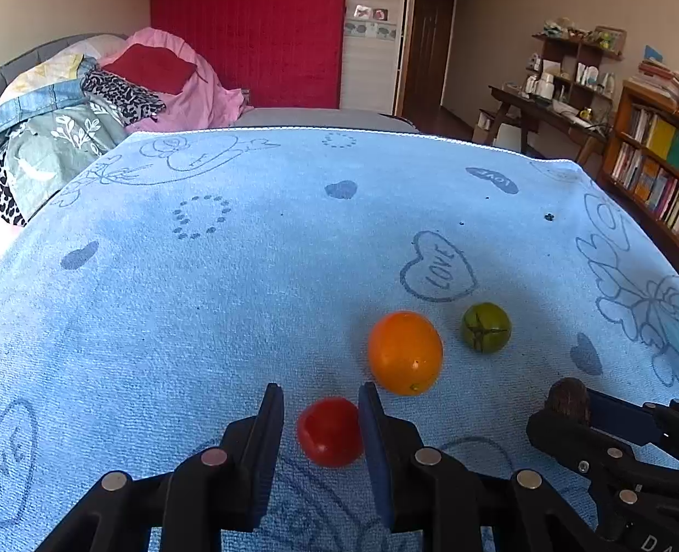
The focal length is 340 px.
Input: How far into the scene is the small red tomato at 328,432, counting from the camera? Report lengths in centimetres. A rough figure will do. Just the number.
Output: 12
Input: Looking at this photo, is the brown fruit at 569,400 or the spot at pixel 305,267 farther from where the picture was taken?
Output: spot at pixel 305,267
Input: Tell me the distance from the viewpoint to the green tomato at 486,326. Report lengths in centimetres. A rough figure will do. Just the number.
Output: 17
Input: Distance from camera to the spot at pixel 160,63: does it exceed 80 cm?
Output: Yes
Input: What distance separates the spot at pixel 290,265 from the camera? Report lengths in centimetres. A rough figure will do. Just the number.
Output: 22
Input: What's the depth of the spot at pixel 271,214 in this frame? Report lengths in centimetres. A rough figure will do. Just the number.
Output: 26
